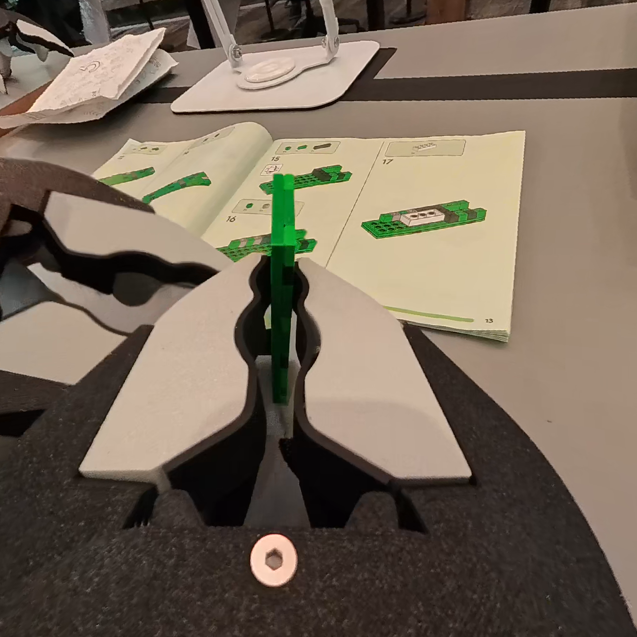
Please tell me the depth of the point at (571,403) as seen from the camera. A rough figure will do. 17 centimetres
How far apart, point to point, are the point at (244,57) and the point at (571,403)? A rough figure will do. 55 centimetres
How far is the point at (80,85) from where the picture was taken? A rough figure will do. 44 centimetres
